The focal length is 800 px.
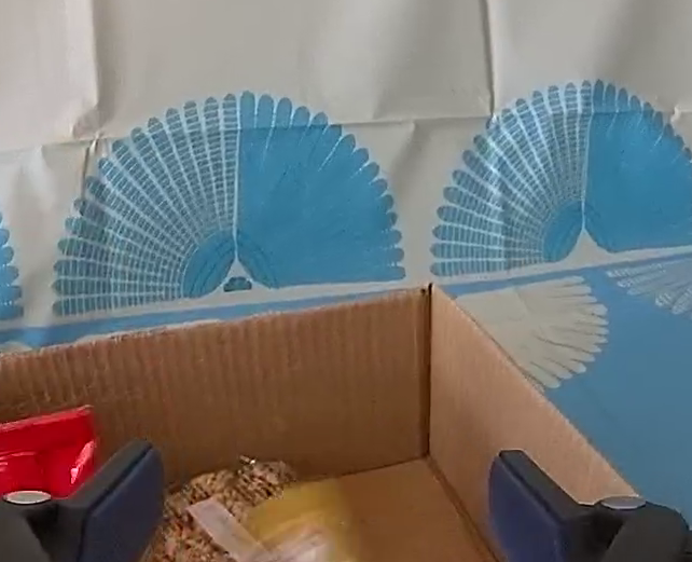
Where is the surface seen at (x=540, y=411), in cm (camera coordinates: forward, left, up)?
(29.6, -7.3, -4.9)

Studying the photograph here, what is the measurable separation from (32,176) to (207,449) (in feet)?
0.963

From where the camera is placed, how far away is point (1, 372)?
0.355m

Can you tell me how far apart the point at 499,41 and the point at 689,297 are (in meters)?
0.264

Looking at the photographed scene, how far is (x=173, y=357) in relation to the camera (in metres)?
0.373

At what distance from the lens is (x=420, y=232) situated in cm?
65.9

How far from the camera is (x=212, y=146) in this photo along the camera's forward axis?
60.2cm

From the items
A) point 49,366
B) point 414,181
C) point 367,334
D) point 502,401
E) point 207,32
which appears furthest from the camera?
point 414,181

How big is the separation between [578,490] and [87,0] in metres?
0.499

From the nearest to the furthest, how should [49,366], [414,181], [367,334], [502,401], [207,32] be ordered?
[502,401] → [49,366] → [367,334] → [207,32] → [414,181]

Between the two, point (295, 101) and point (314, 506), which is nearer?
point (314, 506)

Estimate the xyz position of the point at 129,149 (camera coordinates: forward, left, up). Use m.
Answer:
(0.586, 0.162, 0.099)

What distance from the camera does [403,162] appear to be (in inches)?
25.31

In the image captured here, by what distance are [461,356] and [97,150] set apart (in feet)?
1.131

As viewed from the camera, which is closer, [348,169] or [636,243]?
[348,169]

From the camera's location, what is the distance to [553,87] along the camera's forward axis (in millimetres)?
658

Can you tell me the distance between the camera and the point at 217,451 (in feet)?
1.301

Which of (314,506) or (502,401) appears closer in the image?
(502,401)

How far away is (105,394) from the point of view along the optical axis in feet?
1.222

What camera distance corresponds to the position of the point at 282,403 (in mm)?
397

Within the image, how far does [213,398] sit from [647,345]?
0.338m

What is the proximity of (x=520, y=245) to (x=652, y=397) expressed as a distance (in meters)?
0.209

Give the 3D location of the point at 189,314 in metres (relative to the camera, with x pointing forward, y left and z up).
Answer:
(0.620, 0.122, -0.026)
